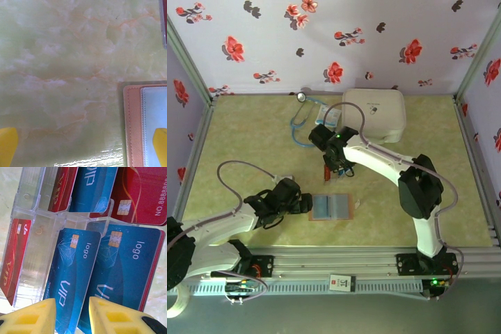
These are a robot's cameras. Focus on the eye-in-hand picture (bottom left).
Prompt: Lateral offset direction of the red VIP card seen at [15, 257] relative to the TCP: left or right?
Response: For the red VIP card seen at [15, 257], it's left.

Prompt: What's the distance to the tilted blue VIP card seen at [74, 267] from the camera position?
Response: Approximately 10.7 centimetres.

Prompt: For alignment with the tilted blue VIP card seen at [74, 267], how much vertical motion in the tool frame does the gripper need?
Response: Target offset 1.5 centimetres up.

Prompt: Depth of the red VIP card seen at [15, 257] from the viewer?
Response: Close to 14.1 centimetres.

